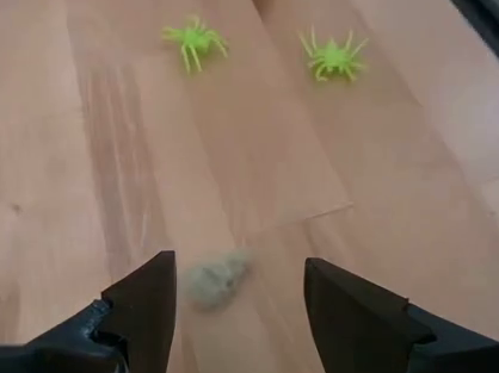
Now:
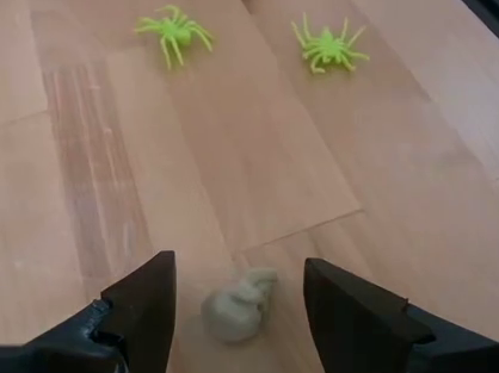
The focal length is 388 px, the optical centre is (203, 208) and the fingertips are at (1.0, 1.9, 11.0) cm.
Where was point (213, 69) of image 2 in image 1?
[227, 75]
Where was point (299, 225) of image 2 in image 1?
[294, 217]
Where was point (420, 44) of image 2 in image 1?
[418, 56]
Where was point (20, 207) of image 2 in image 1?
[56, 193]
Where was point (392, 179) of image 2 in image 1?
[381, 180]
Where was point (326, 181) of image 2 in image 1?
[322, 179]
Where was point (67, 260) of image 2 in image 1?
[94, 240]
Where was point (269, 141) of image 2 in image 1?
[273, 142]
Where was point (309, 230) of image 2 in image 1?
[304, 221]
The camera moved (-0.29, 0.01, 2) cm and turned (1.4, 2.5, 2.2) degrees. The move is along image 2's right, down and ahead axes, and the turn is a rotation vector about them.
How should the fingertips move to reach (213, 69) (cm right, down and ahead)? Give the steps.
In image 1: (227, 75)
Lens distortion: small
Without the rotation = (227, 75) rotated by (-1.4, -2.5, -2.2) degrees = (205, 85)
Shift in y = 85 - 69 = 16 px
Pixels from centre = 85 - 208 = -123 px
Depth = (focal length × move down - pixels from centre × move ahead) / shift = (388 × 0.01 - (-123) × 2) / 16 = (3.88 - (-246)) / 16 = 249.88 / 16 = 15.6 cm
Right of the camera = (x - centre x) × depth / focal length = (213 - 203) × 15.6 / 388 = 0.4 cm
Down from the camera = (y - centre y) × depth / focal length = (69 - 208) × 15.6 / 388 = -5.6 cm
From the fingertips = (right, down, depth) - fingertips = (0.4, -5.6, 15.6) - (1.0, 1.9, 11.0) = (-0.6, -7.5, 4.6) cm
Between the fingers? no
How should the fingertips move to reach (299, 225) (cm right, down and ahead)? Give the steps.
In image 1: (294, 217)
Lens distortion: small
Without the rotation = (294, 217) rotated by (-1.4, -2.5, -2.2) degrees = (277, 223)
Shift in x = 277 - 299 = -22 px
Pixels from centre = 277 - 203 = 74 px
Depth = (focal length × move right - pixels from centre × move ahead) / shift = (388 × (-0.29) - 74 × 2) / (-22) = (-112.52 - 148) / (-22) = -260.52 / (-22) = 11.8 cm
Right of the camera = (x - centre x) × depth / focal length = (299 - 203) × 11.8 / 388 = 2.9 cm
Down from the camera = (y - centre y) × depth / focal length = (225 - 208) × 11.8 / 388 = 0.5 cm
From the fingertips = (right, down, depth) - fingertips = (2.9, 0.5, 11.8) - (1.0, 1.9, 11.0) = (1.9, -1.4, 0.8) cm
Between the fingers? maybe
